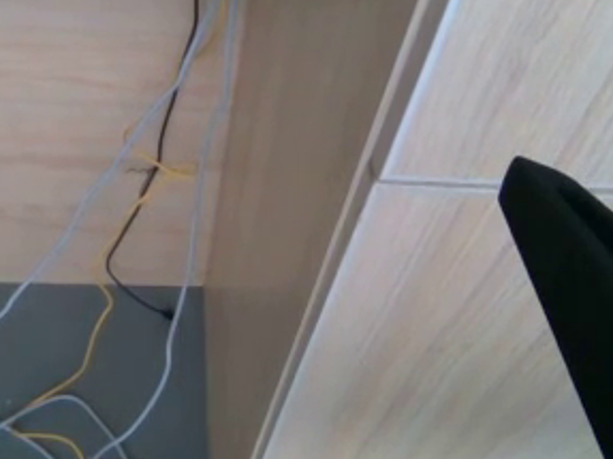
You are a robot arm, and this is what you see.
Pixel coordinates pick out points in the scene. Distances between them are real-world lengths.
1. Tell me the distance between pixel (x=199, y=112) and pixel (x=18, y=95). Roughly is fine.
~263 millimetres
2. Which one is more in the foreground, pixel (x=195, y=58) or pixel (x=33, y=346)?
pixel (x=195, y=58)
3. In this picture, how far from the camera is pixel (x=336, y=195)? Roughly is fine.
~483 millimetres
